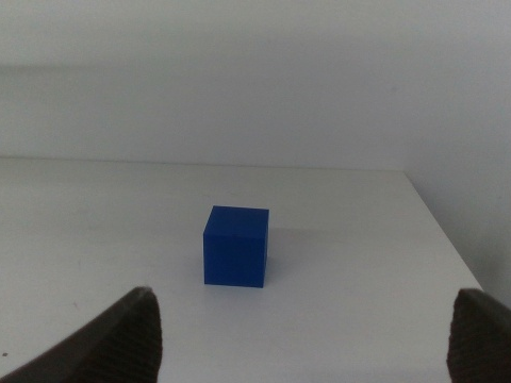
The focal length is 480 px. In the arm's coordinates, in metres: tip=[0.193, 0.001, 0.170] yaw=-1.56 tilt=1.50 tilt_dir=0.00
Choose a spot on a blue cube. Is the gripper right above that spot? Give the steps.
Blue cube: at (235, 247)
Going straight down, the gripper lands: below the image
Offset right in the image ≈ -0.034 m
Offset up in the image ≈ 0.245 m
Image right, in the arm's axes = (cos(yaw), sin(yaw)) = (cos(-1.56), sin(-1.56)) = (0.011, -1.000)
Image up, in the arm's axes = (-sin(yaw), cos(yaw)) = (1.000, 0.011)
Move = offset right × image right + offset up × image up = -0.034 × (0.011, -1.000) + 0.245 × (1.000, 0.011) = (0.245, 0.037) m
New position = tip + move = (0.193, 0.001) + (0.245, 0.037) = (0.438, 0.038) m
Distance to move = √(0.245² + 0.037²) = 0.248 m
Lined up (within 0.02 m)? 0.248 ≥ 0.02, so no
